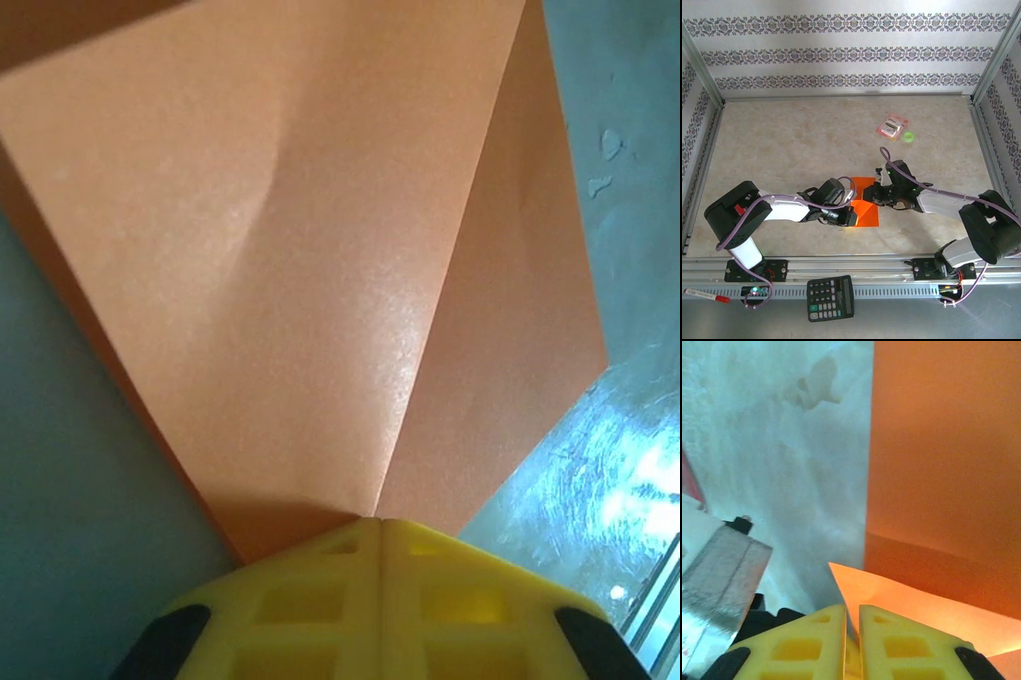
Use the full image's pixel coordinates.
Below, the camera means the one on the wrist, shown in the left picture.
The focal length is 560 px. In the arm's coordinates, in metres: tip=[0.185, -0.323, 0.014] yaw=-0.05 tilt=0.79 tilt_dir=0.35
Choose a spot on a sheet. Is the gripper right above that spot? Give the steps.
Sheet: pixel (285, 282)
Going straight down, the gripper lands at: (376, 545)
Gap right in the picture: about -0.017 m
Gap up in the picture: about 0.045 m
Picture right, in the arm's axes = (cos(yaw), sin(yaw)) = (cos(-0.05), sin(-0.05)) = (0.999, -0.050)
Picture up, in the arm's axes = (-sin(yaw), cos(yaw)) = (0.050, 0.999)
Move = gap right * picture right + gap up * picture up = -0.017 * (0.999, -0.050) + 0.045 * (0.050, 0.999) = (-0.015, 0.046) m
New position = tip + move = (0.185, -0.323) + (-0.015, 0.046) = (0.170, -0.277) m
Distance to move = sqrt((-0.015)^2 + 0.046^2) = 0.048 m
Lined up (within 0.02 m)? 0.048 >= 0.02, so no
